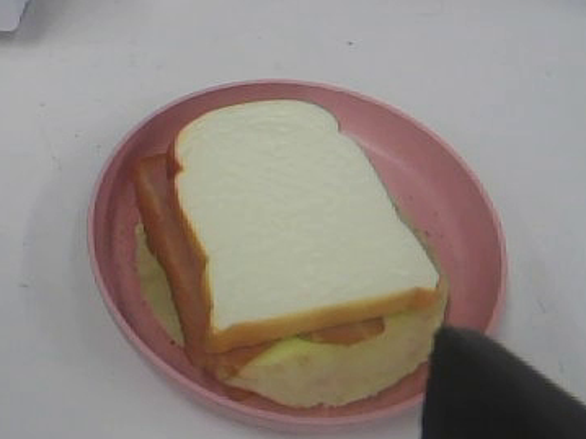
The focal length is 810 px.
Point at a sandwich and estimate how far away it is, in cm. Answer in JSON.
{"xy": [307, 297], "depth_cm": 35.7}
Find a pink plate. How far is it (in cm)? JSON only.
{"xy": [444, 201], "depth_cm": 44.1}
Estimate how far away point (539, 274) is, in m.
0.43
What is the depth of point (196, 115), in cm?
46.2
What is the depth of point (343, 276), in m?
0.36
